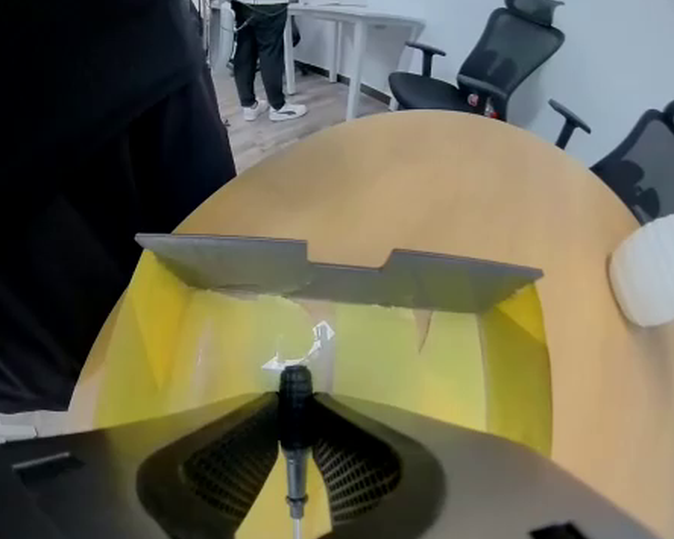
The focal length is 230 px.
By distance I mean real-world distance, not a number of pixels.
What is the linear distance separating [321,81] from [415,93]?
1.495 meters

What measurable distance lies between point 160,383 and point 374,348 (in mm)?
122

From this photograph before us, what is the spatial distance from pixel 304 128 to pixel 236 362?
1744 millimetres

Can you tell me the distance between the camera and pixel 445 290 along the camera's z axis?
0.380 ft

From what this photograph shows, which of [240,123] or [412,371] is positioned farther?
[240,123]

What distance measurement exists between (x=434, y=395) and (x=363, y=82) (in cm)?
243.2

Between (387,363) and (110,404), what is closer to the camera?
(110,404)

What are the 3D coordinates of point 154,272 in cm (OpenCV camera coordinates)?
(-9.0, 0.0, 9.2)

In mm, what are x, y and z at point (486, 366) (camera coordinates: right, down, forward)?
(91, 56, 121)

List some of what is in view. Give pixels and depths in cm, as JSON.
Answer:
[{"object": "screwdriver", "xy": [293, 424], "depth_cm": 9.5}, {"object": "open yellow box", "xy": [466, 354], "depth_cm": 12.6}]

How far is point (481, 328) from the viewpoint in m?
0.133

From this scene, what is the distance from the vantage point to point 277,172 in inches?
7.22

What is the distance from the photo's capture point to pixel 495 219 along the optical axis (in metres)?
0.188

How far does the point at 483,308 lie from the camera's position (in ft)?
0.434

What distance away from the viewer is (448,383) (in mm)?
118

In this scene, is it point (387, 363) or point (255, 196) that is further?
point (255, 196)

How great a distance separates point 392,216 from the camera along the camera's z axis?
17.3 centimetres

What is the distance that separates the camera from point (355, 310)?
0.434 ft
